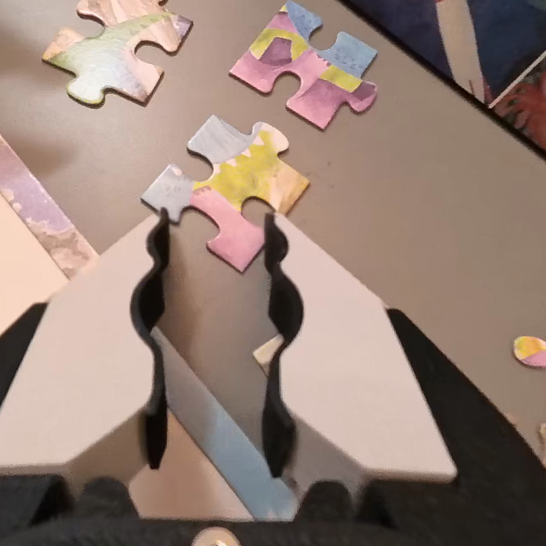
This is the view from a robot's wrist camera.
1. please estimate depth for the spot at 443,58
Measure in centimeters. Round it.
The depth is 19 cm.
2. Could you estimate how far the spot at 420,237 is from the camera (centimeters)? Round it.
The depth is 17 cm.
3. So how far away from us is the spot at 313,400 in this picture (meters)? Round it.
0.08 m or so.
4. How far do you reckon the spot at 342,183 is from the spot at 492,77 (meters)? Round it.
My estimate is 0.07 m.
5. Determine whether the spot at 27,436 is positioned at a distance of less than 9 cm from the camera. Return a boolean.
True
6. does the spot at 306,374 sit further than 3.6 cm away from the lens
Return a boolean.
True
